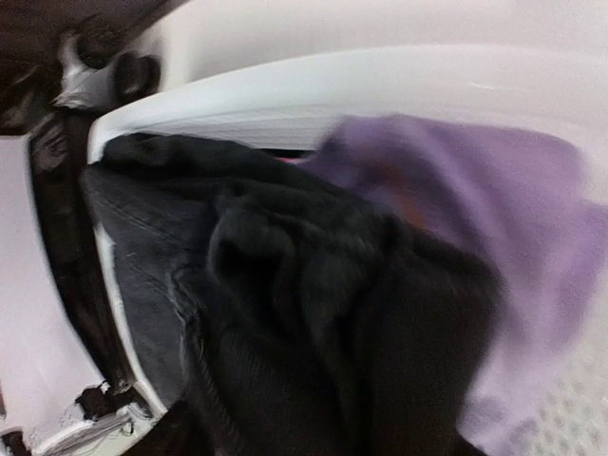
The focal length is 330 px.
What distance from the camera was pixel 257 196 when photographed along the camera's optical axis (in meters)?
0.124

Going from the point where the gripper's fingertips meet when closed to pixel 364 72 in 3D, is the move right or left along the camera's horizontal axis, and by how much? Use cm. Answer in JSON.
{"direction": "right", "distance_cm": 2.0}

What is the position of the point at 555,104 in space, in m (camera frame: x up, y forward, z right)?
(0.060, 0.116, 0.124)

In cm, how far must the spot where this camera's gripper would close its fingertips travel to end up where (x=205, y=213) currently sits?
8.3

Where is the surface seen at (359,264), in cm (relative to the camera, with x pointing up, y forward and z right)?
(-1.1, 9.7, 1.9)

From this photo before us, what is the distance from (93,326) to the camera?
0.477 metres

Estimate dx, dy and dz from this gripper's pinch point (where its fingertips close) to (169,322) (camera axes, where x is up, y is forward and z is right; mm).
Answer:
(-1, 74, -72)

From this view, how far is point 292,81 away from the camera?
104mm

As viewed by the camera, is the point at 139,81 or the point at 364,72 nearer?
the point at 364,72

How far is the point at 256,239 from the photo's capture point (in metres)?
0.115

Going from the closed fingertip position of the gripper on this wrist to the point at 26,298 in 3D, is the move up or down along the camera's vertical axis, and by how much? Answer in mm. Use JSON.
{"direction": "down", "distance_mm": 128}

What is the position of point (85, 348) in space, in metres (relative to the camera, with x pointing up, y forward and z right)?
(-0.204, 0.455, -0.365)

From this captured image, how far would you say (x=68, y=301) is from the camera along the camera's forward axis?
0.572m

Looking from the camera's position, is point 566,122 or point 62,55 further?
point 62,55

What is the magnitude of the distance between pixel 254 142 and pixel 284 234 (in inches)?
1.86

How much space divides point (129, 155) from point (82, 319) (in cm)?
51.3

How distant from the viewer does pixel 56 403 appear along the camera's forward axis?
702 millimetres

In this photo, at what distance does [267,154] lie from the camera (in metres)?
0.134

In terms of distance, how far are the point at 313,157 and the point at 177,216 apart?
0.069m

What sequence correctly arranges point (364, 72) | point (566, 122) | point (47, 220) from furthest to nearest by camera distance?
1. point (47, 220)
2. point (566, 122)
3. point (364, 72)

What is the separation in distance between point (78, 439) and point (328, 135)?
1.092 m

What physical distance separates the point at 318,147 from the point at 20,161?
81.8 centimetres

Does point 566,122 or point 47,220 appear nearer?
point 566,122

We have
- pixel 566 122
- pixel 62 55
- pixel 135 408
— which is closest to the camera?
pixel 566 122

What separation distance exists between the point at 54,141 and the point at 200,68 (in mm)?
371

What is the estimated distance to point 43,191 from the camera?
52.2 cm

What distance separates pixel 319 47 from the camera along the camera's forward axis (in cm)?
19.7
